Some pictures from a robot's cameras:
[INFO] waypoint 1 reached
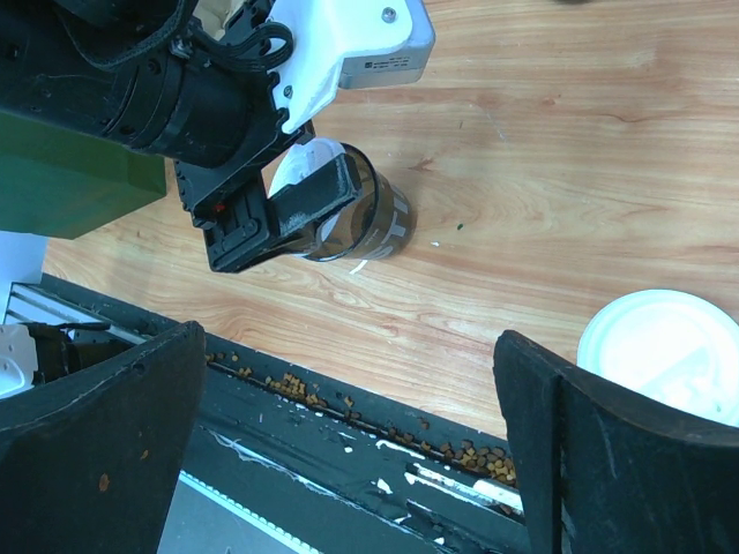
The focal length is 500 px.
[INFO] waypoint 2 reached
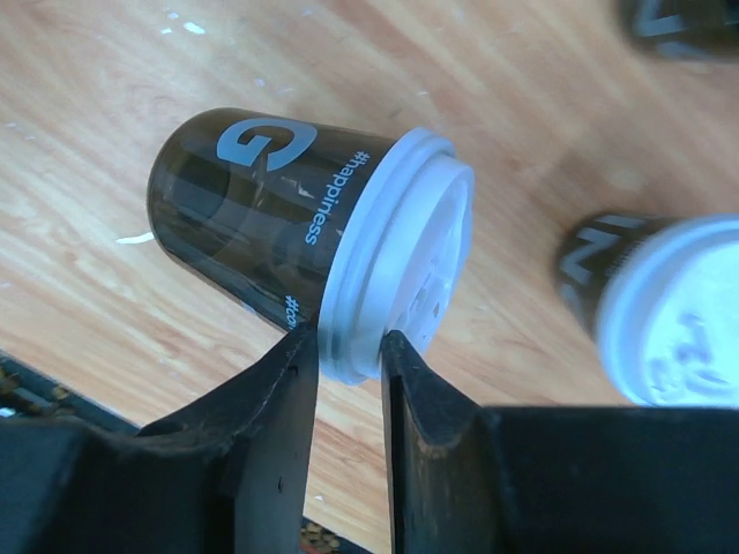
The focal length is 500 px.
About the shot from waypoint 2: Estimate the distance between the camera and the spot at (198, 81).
approximately 24.4 cm
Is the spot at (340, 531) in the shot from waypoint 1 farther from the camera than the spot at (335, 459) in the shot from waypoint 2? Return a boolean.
true
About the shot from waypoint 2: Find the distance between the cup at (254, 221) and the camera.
approximately 14.9 cm
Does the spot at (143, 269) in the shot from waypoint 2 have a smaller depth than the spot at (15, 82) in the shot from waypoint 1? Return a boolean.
false
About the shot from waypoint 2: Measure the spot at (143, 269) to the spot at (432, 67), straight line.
approximately 18.8 cm
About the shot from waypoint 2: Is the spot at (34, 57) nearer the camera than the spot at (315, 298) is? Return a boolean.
false
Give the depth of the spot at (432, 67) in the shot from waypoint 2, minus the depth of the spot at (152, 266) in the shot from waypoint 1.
-35.7 cm
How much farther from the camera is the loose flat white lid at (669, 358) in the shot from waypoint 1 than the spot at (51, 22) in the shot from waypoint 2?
5.9 cm
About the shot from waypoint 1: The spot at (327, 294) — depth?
approximately 46.9 cm
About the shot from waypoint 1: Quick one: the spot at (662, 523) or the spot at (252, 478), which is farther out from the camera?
the spot at (252, 478)
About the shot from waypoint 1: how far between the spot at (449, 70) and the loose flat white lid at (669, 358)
approximately 28.6 cm
